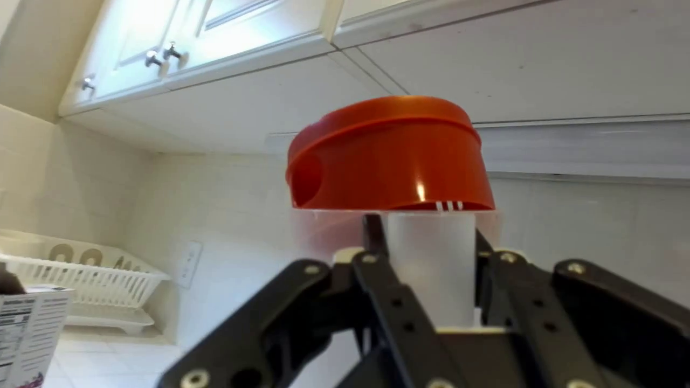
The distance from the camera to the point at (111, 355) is 0.734 meters.
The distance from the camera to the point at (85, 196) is 1.272 meters.
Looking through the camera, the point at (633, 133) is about 0.367 meters away.
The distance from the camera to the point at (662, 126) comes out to 0.349 meters.
